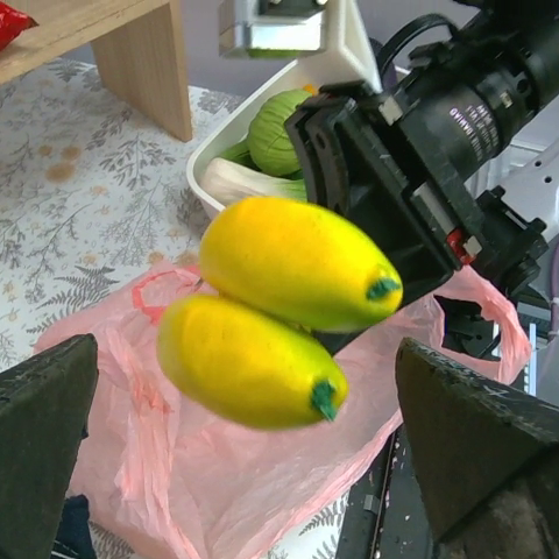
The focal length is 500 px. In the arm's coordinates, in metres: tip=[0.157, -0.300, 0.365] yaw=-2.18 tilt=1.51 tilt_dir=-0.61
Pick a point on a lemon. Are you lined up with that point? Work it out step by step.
Lemon: at (241, 361)
Spot straight below the gripper: (242, 347)
Error right in the image: about -0.001 m
Error up in the image: about -0.015 m
Image right, in the arm's axes = (cos(yaw), sin(yaw)) = (cos(-2.18), sin(-2.18)) = (-0.572, -0.820)
Image up, in the arm's axes = (-sin(yaw), cos(yaw)) = (0.820, -0.572)
Move = error right * image right + error up * image up = -0.001 * (-0.572, -0.820) + (-0.015) * (0.820, -0.572) = (-0.012, 0.009) m
Goal = tip + move = (0.157, -0.300) + (-0.012, 0.009) = (0.145, -0.291) m
Distance to move = sqrt((-0.012)^2 + 0.009^2) = 0.015 m
Lined up (within 0.02 m)? 0.015 < 0.02, so yes
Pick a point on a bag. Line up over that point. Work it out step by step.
Bag: at (200, 486)
Spot straight below the gripper: (242, 347)
Error right in the image: about -0.033 m
Error up in the image: about 0.034 m (measured in the arm's xy plane; from this camera angle, the point appears below the landing spot)
Image right, in the arm's axes = (cos(yaw), sin(yaw)) = (cos(-2.18), sin(-2.18)) = (-0.572, -0.820)
Image up, in the arm's axes = (-sin(yaw), cos(yaw)) = (0.820, -0.572)
Move = error right * image right + error up * image up = -0.033 * (-0.572, -0.820) + 0.034 * (0.820, -0.572) = (0.047, 0.008) m
Goal = tip + move = (0.157, -0.300) + (0.047, 0.008) = (0.204, -0.292) m
Distance to move = sqrt(0.047^2 + 0.008^2) = 0.048 m
Lined up before moving (within 0.02 m)? 0.048 >= 0.02, so no
